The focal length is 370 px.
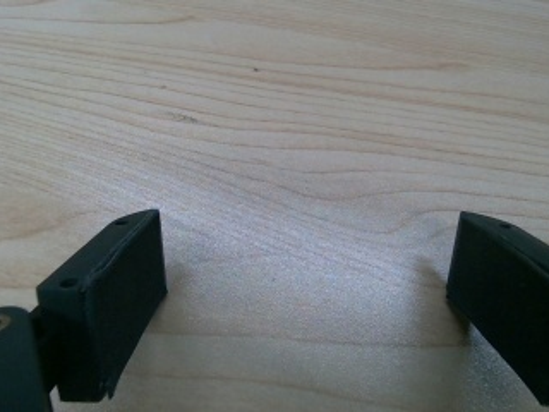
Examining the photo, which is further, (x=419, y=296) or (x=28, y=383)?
(x=419, y=296)

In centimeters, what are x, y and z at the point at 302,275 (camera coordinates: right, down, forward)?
(1.0, 2.5, 13.5)

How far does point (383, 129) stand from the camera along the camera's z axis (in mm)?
165

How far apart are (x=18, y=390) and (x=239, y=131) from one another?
0.427 feet

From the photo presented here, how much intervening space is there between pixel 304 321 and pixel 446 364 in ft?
0.160

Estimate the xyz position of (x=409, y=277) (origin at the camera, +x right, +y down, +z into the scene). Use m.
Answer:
(0.049, 0.026, 0.135)

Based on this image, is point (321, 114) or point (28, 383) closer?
point (28, 383)

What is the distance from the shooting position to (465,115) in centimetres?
16.9

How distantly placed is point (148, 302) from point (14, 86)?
0.146 metres

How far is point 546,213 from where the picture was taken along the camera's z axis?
0.480ft

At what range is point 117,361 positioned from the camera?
0.249 feet

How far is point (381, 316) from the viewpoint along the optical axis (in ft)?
0.422

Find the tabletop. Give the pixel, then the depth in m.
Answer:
(280, 129), 0.164 m

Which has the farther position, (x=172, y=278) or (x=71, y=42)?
(x=71, y=42)

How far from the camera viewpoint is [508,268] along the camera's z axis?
0.264ft

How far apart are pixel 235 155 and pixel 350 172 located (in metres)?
0.049

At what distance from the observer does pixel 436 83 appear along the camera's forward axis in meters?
0.178

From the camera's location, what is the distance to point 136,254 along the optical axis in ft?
0.278
